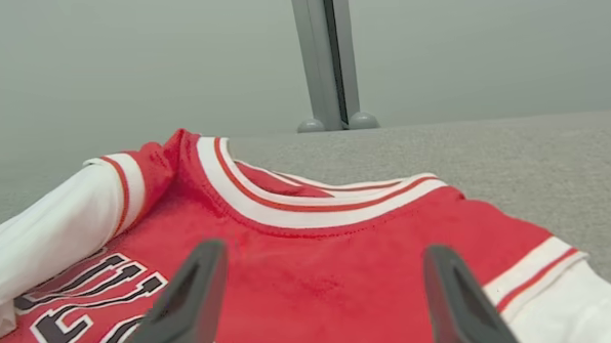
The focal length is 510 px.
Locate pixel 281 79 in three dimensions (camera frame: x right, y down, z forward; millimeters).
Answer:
(-30, -118, 664)

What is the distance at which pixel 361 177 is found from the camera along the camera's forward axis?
0.30 meters

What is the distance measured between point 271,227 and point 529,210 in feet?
0.43

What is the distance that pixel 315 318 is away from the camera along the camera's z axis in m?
0.20

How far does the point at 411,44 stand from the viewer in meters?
0.62

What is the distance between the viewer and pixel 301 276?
0.22 metres

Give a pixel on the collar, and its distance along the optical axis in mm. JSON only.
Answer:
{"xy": [313, 207], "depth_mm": 260}

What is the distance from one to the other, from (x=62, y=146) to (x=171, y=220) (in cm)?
57.0

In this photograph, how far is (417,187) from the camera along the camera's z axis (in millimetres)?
253

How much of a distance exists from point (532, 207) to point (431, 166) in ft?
0.23

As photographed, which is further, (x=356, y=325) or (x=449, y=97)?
(x=449, y=97)

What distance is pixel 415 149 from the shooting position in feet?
1.08

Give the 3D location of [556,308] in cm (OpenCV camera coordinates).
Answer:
(9.3, 5.0, 17.7)

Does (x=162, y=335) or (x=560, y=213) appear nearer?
(x=162, y=335)

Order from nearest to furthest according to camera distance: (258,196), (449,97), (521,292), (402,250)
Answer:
(521,292) → (402,250) → (258,196) → (449,97)

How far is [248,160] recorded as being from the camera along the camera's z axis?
35.9 cm

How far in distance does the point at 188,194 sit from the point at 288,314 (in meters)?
0.12

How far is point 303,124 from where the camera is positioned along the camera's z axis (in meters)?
0.69
